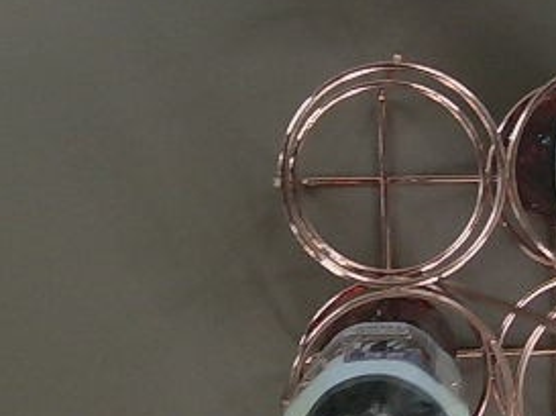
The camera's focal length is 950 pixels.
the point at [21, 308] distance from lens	442 mm.
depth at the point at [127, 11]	439 mm.
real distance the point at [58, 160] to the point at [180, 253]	67 mm.
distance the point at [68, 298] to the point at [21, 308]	21 mm.
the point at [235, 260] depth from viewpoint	439 mm.
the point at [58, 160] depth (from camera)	440 mm.
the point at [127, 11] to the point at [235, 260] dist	121 mm.
